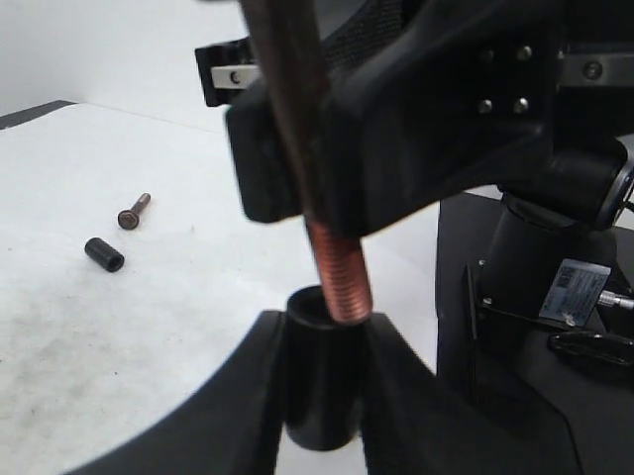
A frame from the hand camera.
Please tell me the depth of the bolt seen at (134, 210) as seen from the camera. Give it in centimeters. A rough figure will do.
~50cm
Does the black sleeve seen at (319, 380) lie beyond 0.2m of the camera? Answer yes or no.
no
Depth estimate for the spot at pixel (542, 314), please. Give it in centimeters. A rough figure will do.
~43cm
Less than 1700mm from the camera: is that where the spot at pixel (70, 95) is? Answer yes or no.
yes
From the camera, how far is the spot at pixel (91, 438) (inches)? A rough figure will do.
~11in
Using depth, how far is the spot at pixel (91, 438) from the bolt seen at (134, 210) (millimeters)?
~266mm
